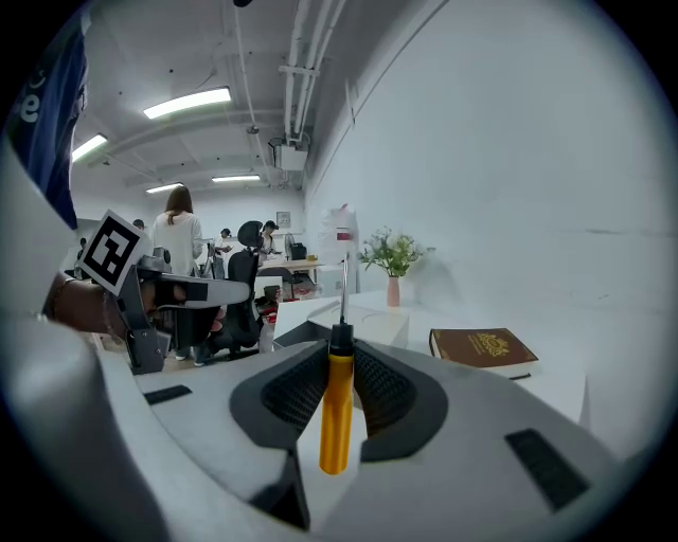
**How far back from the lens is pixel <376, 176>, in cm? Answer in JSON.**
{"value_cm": 94.3}

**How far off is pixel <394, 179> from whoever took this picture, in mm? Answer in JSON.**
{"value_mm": 781}

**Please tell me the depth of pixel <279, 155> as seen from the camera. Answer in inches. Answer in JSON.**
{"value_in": 110.3}

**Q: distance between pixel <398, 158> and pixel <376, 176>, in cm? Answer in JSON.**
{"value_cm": 24.0}

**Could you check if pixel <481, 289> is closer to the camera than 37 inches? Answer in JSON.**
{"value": true}

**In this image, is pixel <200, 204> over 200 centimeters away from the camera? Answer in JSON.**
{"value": true}

